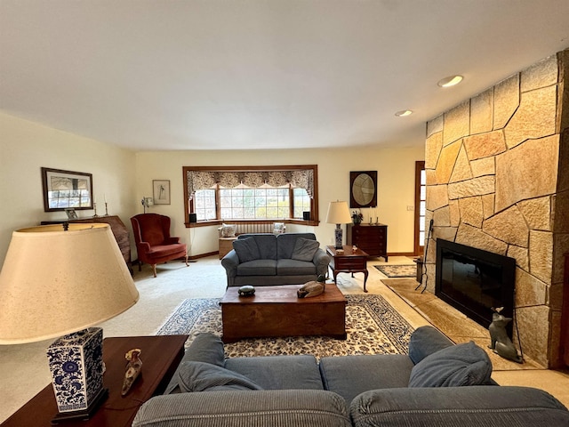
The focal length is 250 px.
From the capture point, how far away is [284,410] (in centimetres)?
71

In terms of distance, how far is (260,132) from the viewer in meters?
3.90

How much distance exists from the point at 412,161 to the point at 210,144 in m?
4.41

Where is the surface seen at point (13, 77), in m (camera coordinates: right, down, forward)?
(-2.25, -1.13, 2.05)

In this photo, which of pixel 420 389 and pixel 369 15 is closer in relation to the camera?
pixel 420 389

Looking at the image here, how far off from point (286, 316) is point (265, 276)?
1.07 meters

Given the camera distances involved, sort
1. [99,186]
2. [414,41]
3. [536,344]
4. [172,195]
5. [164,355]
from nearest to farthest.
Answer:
[164,355], [414,41], [536,344], [99,186], [172,195]

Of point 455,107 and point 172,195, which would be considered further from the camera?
point 172,195

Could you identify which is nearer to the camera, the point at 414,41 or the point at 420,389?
the point at 420,389

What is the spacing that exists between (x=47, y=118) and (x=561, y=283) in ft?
18.5

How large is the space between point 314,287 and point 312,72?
2.03 meters

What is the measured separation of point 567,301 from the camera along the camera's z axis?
1980mm

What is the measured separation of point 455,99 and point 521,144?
884 mm

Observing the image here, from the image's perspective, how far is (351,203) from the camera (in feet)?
18.6

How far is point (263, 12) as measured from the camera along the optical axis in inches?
55.3

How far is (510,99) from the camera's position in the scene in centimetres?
230

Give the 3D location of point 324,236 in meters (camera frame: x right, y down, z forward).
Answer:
(0.94, 0.53, 5.72)

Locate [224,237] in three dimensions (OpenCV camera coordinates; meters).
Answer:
(-1.40, 0.55, 5.74)

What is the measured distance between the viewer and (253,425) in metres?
0.68

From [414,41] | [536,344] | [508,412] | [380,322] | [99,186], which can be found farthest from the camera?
[99,186]

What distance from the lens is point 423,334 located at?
1.53 meters

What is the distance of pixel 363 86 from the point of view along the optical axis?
7.67ft

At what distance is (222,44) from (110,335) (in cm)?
301
